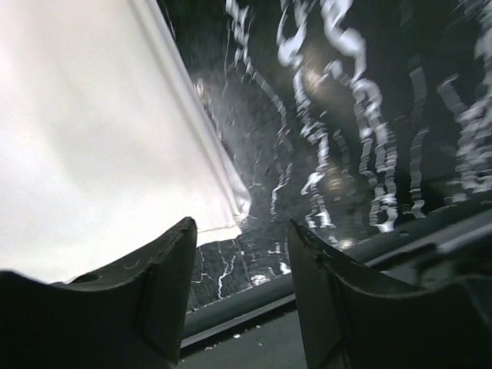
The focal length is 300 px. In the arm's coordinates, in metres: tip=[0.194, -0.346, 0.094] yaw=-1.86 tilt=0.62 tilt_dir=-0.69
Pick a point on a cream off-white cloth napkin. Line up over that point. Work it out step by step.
Cream off-white cloth napkin: at (113, 154)
Spot straight below the gripper: (218, 187)
Offset right in the picture ≈ -0.067 m
Offset up in the picture ≈ 0.025 m
Picture right, in the arm's axes = (cos(yaw), sin(yaw)) = (cos(-1.86), sin(-1.86)) = (-0.285, -0.958)
Picture up, in the arm's axes = (-sin(yaw), cos(yaw)) = (0.958, -0.285)
Move = offset right × picture right + offset up × picture up = -0.067 × (-0.285, -0.958) + 0.025 × (0.958, -0.285) = (0.043, 0.057) m
New position = tip + move = (0.194, -0.346) + (0.043, 0.057) = (0.237, -0.289) m
Distance to move = √(0.043² + 0.057²) = 0.071 m
Lined up before the move (within 0.02 m)? 0.071 ≥ 0.02, so no
